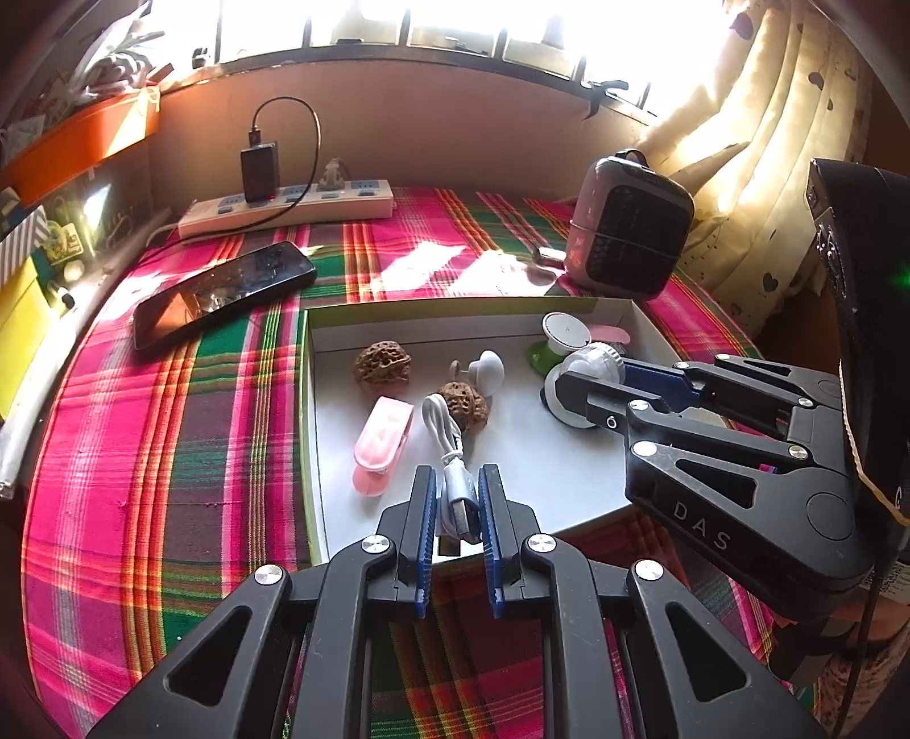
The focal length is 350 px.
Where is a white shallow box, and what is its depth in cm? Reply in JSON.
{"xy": [567, 473], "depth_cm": 18.1}
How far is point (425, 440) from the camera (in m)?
0.181
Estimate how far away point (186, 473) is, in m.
0.142
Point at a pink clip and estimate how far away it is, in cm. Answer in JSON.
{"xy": [377, 450], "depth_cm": 14.4}
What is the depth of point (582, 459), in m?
0.188
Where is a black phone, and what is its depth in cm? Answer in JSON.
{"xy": [165, 319], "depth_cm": 19.4}
